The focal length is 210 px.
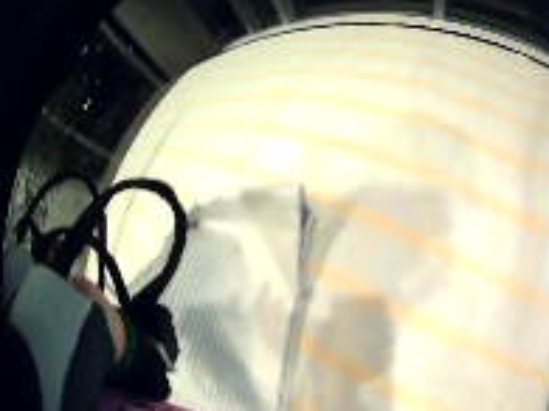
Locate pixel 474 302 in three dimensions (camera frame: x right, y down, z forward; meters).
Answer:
(0.150, 0.067, 0.102)

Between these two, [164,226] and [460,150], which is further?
[164,226]

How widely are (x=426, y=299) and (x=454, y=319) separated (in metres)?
0.029

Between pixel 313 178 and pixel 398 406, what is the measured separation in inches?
8.91

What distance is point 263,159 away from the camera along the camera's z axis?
0.851ft

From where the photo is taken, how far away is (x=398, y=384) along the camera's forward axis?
0.106 meters

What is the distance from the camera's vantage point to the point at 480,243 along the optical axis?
4.62 inches

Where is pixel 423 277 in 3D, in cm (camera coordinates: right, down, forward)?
(11.5, 5.2, 13.2)

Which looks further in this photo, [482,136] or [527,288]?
[482,136]

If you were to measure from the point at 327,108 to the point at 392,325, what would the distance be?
24.5 centimetres

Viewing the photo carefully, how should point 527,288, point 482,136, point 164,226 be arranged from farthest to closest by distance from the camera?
1. point 164,226
2. point 482,136
3. point 527,288

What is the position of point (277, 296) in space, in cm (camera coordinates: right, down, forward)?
(0.0, 8.0, 18.0)

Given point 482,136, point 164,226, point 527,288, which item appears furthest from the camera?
point 164,226

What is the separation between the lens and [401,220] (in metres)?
0.160

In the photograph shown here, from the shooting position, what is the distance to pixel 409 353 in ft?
0.371

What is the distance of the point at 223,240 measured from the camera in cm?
23.2

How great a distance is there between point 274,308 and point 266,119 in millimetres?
235

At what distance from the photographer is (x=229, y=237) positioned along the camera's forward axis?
23.0cm

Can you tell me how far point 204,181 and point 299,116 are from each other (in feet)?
0.486

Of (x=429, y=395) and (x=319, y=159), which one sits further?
(x=319, y=159)

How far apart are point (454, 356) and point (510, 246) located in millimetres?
107

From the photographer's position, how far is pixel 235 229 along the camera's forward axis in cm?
23.1

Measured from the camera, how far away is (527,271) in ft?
0.275
